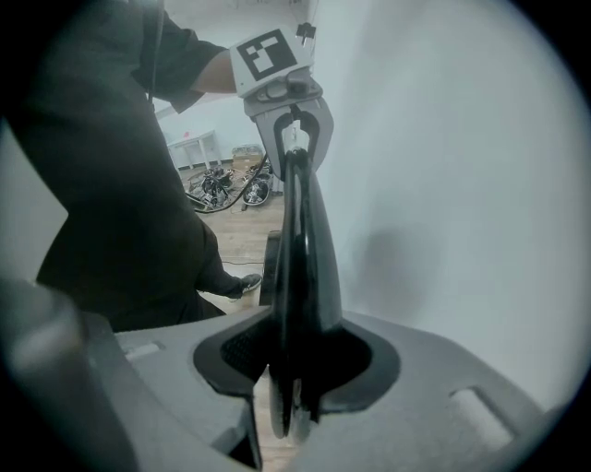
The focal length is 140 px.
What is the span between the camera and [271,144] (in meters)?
0.16

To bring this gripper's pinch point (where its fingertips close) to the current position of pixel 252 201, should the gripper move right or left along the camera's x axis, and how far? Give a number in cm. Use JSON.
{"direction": "left", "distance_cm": 54.0}

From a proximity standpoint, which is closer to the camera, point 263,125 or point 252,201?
point 263,125

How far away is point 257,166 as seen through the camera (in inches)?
91.67

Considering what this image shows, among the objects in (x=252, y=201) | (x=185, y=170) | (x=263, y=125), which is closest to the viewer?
(x=263, y=125)

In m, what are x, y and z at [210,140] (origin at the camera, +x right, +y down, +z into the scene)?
(-1.742, -1.954, 2.198)

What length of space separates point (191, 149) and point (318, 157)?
3.54 metres

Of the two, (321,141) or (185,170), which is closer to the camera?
(321,141)

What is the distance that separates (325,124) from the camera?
15.3cm

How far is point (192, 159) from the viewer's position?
2.41 metres

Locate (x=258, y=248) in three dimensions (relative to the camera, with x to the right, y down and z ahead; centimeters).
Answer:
(-37.7, 10.9, 132.9)

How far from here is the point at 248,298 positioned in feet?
3.62

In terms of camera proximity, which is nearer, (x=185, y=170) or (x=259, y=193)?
(x=259, y=193)

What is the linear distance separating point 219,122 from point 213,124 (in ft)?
0.44

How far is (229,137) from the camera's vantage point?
2.22m

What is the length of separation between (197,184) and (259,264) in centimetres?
177.4

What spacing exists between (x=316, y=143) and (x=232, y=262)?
4.246ft

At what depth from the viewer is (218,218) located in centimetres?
157.4

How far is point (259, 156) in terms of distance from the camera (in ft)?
7.41

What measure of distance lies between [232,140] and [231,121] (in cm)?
37.6

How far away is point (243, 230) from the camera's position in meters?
1.47

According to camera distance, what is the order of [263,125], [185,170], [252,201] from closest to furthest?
[263,125]
[252,201]
[185,170]

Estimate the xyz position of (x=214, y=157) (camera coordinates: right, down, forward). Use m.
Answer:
(-1.732, -1.700, 2.452)

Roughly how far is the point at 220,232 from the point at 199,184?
1.14 meters

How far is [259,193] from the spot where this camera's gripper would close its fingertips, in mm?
1769

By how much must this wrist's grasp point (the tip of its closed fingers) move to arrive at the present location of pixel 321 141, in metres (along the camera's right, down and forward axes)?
(0.041, -0.182, 0.057)
